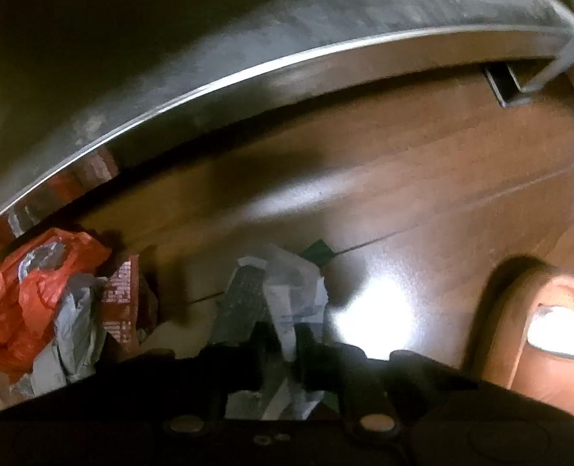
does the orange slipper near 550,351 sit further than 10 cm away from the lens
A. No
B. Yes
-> B.
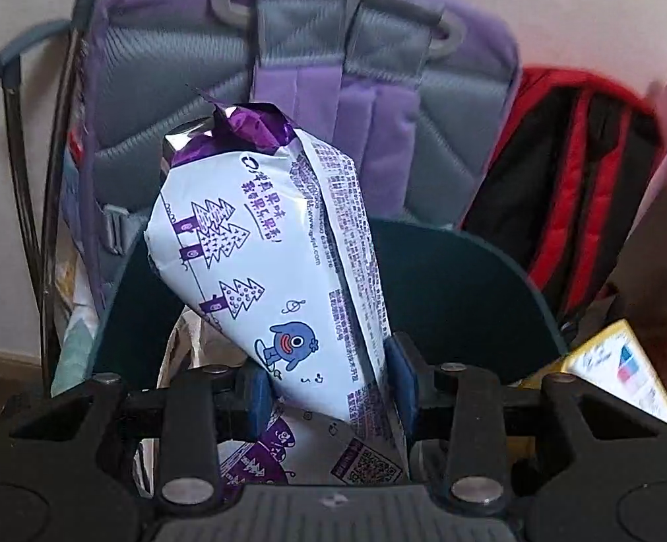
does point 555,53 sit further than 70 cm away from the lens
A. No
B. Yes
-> A.
